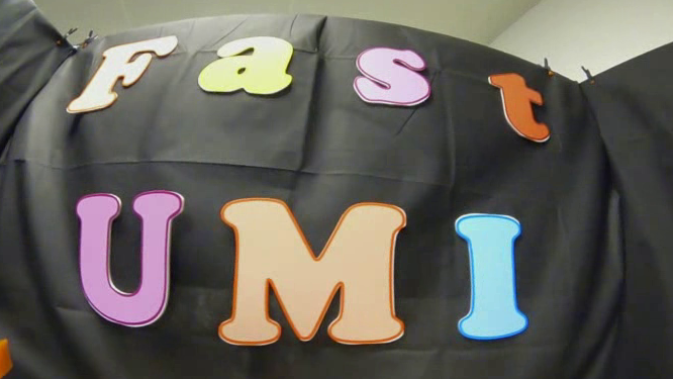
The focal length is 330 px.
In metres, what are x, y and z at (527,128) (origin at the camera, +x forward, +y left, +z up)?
(0.859, -0.568, 0.243)

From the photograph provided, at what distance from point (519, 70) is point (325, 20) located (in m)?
0.702

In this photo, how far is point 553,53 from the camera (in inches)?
49.39

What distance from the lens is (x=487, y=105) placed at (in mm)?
874

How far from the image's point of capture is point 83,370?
18.85 inches

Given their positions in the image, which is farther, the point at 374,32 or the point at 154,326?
the point at 374,32

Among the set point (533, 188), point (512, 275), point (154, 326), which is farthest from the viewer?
point (533, 188)

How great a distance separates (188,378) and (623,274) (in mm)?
1161

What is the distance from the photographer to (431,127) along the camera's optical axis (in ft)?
2.626

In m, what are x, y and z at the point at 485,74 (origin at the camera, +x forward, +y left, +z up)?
(0.946, -0.476, 0.464)

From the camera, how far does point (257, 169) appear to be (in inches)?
26.79

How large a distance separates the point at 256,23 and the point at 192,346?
1006 millimetres

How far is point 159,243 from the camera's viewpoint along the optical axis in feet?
1.891

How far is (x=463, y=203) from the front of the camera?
715mm

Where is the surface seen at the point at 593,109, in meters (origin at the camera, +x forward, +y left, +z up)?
(0.930, -0.956, 0.428)

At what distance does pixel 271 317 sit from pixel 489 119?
808mm

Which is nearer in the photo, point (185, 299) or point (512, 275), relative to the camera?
point (185, 299)

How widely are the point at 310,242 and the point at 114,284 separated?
1.426 feet

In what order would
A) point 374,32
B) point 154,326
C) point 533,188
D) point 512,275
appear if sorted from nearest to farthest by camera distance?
point 154,326, point 512,275, point 533,188, point 374,32

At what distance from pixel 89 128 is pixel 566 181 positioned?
4.125ft

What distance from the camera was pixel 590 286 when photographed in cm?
62.4

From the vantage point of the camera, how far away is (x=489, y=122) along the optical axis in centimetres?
83.8

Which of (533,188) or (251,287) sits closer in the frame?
(251,287)
